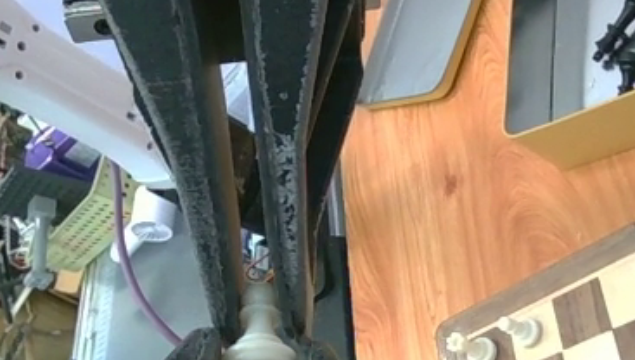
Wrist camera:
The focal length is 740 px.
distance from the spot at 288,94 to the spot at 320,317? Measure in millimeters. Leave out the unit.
497
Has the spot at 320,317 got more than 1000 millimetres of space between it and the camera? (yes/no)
No.
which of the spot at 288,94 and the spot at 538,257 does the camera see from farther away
spot at 538,257
